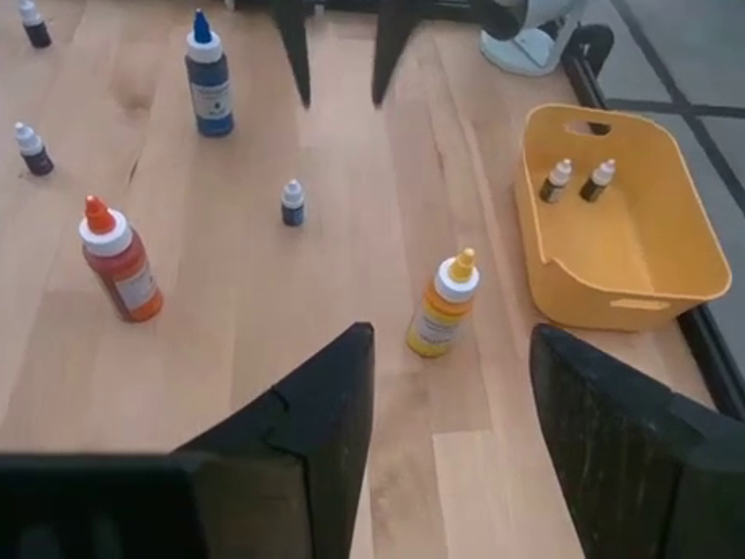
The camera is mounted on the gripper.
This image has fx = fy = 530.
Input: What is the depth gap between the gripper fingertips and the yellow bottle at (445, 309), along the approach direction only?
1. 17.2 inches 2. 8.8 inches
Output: 2
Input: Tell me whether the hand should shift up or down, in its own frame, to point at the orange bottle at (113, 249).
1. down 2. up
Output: 1
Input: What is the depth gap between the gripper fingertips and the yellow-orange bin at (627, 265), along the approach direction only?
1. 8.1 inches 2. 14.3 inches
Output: 2
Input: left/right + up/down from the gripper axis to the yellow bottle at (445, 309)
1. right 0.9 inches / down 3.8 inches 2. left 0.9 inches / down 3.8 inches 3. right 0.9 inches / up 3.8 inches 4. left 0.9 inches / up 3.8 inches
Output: 1
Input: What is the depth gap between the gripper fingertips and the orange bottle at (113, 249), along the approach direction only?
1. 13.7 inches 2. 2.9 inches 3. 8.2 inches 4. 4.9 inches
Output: 3
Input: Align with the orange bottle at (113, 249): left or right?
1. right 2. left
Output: 2
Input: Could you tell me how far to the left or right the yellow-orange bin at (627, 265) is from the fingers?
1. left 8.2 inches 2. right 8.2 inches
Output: 2
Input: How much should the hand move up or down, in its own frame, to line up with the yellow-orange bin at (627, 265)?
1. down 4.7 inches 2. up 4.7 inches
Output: 1
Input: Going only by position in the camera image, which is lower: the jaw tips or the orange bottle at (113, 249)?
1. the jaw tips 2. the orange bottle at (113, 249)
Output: 1
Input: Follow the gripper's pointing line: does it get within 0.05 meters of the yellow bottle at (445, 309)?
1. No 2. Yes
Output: 1
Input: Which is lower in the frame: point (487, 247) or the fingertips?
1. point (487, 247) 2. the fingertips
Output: 2
